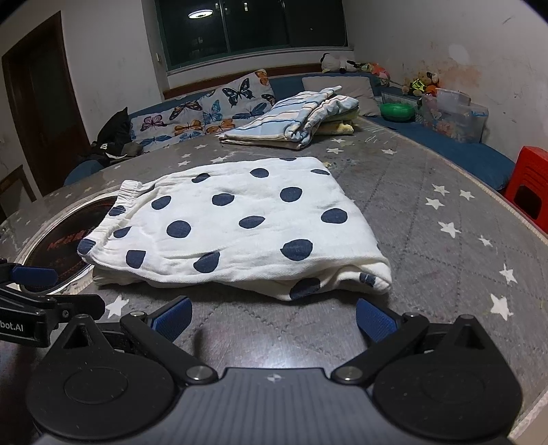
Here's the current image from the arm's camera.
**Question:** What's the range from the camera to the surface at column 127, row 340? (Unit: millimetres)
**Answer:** 76 mm.

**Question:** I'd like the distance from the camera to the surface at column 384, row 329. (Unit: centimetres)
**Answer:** 9.7 cm.

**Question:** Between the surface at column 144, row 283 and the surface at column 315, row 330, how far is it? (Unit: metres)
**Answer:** 0.160 m.

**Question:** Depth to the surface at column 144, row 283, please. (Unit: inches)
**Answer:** 8.5 in.

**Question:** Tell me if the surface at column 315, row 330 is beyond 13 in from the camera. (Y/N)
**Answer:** N.

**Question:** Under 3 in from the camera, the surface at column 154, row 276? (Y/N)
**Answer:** N.

